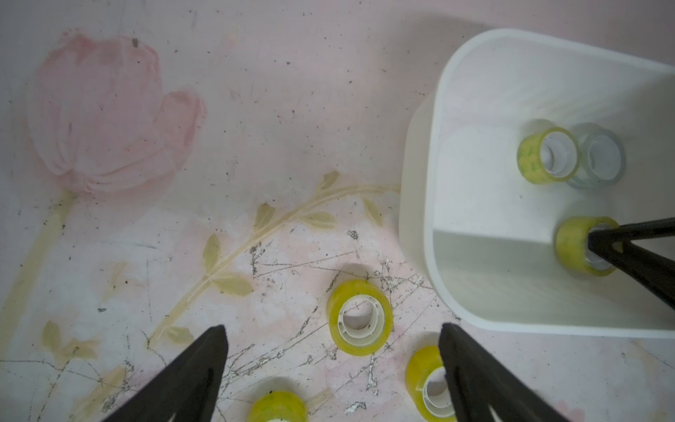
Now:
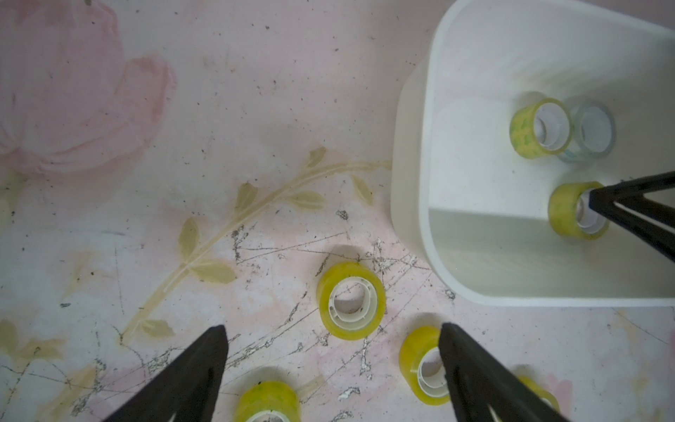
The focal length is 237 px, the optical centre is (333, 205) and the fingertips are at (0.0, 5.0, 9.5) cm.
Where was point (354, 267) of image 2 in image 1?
[363, 285]
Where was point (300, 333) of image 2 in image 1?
[310, 346]
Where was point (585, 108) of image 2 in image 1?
[594, 136]
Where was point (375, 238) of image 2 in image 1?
[384, 258]
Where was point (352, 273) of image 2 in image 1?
[361, 291]
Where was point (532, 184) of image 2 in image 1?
[539, 209]
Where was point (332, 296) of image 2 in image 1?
[341, 312]
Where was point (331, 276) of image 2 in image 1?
[341, 292]
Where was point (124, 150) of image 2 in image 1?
[159, 172]
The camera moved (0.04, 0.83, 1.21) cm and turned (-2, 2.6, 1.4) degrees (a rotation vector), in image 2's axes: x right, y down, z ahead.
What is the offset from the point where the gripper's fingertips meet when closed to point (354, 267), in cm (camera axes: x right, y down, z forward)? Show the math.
In image 1: (363, 285)
Lens distortion: small
With the camera's turn undone = (363, 285) rotated by (2, -2.6, -1.4) degrees = (354, 275)
Disparity in y = 275 − 267 = 8 px, too small to triangulate
Depth ≈ 16.9 cm
Right of the camera ≈ 1.5 cm
Down from the camera ≈ 4.1 cm
From the fingertips = (right, down, depth) − fingertips = (1.5, 4.1, 16.9) − (0.0, 5.0, 9.5) = (1.5, -0.9, 7.4) cm
Between the fingers? no
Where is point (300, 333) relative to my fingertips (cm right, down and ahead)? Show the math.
In image 1: (310, 346)
Lens distortion: small
With the camera's turn undone = (310, 346) rotated by (2, -2.6, -1.4) degrees = (303, 336)
Disparity in x = 303 − 300 = 3 px, too small to triangulate
Depth ≈ 17.5 cm
Right of the camera ≈ -2.4 cm
Down from the camera ≈ 8.8 cm
From the fingertips = (right, down, depth) − fingertips = (-2.4, 8.8, 17.5) − (0.0, 5.0, 9.5) = (-2.4, 3.8, 8.0) cm
Between the fingers? no
